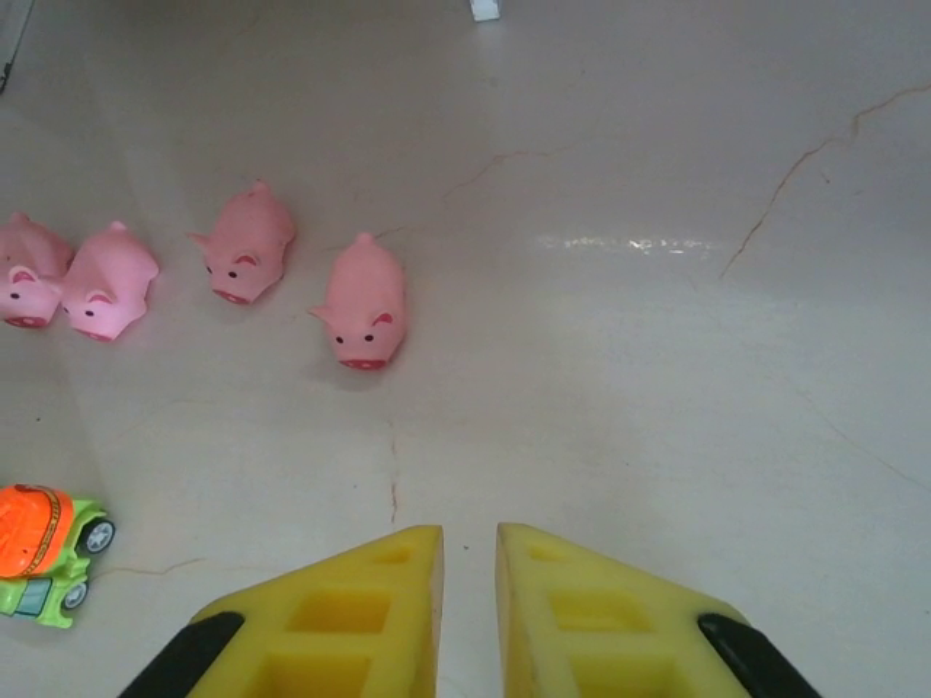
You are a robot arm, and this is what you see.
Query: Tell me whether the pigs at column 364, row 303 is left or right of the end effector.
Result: left
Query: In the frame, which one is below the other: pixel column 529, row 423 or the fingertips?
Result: the fingertips
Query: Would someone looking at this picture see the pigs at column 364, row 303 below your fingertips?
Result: no
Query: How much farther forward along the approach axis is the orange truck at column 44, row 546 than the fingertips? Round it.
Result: about 7 centimeters
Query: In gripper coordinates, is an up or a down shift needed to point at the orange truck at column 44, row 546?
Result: down
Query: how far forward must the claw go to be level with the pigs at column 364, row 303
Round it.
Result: about 12 centimeters
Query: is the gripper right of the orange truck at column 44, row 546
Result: yes
